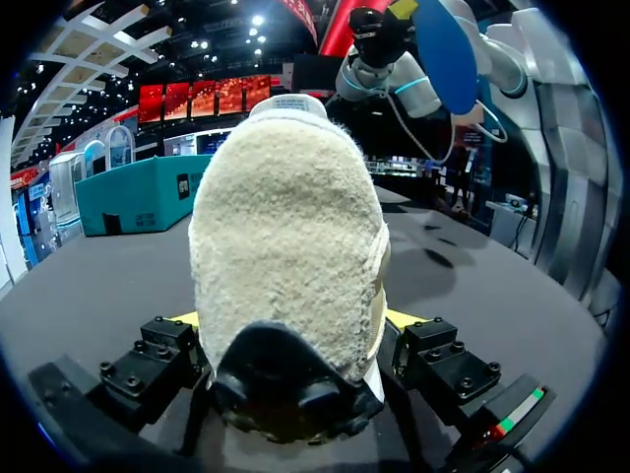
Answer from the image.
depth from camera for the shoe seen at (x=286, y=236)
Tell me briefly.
About 5.3 cm from the camera.

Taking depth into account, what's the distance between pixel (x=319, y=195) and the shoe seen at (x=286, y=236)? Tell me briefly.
I get 1.4 cm.

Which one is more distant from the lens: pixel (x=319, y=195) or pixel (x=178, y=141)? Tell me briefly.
Probably pixel (x=178, y=141).

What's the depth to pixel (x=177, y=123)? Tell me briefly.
392.0 cm or so.

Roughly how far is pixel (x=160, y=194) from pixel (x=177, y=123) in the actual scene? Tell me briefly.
Straight line: 545.5 cm.

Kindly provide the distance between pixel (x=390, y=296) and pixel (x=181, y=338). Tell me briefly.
About 16.1 cm apart.

